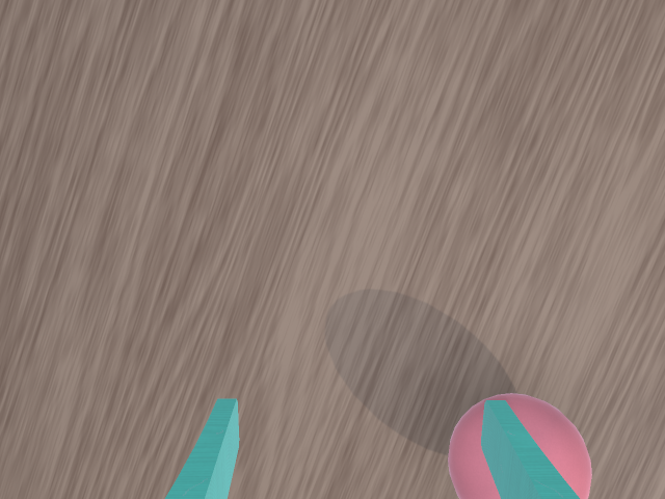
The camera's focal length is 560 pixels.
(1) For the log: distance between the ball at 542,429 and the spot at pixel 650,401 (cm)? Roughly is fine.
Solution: approx 9 cm
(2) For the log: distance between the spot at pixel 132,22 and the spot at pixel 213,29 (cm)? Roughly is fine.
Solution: approx 4 cm
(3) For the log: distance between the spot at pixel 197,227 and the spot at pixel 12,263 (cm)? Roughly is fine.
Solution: approx 10 cm
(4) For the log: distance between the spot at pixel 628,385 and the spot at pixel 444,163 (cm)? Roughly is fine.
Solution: approx 16 cm
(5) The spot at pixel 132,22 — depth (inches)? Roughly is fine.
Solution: Looks like 11 in.
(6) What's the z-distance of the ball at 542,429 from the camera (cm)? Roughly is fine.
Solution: Roughly 25 cm.
